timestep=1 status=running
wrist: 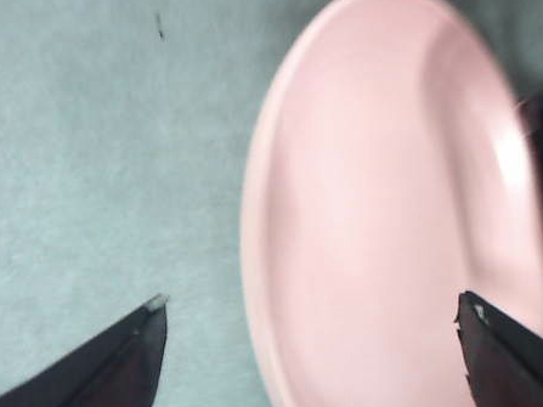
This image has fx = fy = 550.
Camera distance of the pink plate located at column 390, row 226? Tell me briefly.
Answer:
I'd say 25.2 centimetres.
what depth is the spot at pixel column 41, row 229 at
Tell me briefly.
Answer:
Roughly 36.8 centimetres.
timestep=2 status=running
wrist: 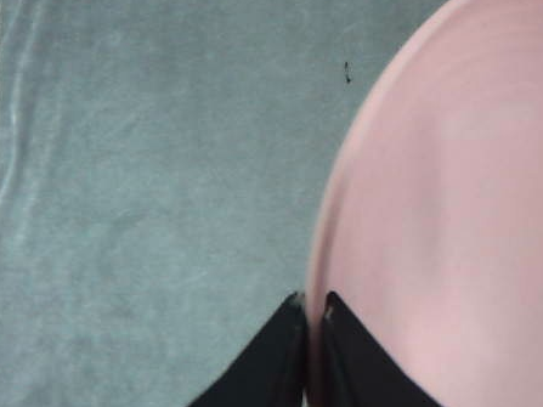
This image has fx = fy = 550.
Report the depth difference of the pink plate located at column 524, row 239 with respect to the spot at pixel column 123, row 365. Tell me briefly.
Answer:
Depth difference is -29.7 centimetres.
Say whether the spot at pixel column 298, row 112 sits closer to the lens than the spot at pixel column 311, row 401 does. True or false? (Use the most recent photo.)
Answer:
False
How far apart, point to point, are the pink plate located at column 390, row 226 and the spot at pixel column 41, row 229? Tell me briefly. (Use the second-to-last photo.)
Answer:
Looks like 23.2 centimetres.
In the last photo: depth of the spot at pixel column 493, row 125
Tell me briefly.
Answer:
Somewhere near 16.4 centimetres.
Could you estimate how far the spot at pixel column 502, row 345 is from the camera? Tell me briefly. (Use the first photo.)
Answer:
It's about 9.5 centimetres away.
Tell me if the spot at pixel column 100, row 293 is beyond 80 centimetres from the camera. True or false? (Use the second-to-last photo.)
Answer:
False
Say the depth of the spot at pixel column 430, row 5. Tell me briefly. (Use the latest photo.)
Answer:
Roughly 37.0 centimetres.
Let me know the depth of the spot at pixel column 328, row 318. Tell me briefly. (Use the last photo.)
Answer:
Somewhere near 10.8 centimetres.
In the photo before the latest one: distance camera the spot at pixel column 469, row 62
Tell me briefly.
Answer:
Estimated at 25.2 centimetres.
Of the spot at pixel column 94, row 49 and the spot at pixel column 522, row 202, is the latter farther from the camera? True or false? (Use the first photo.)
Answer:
False
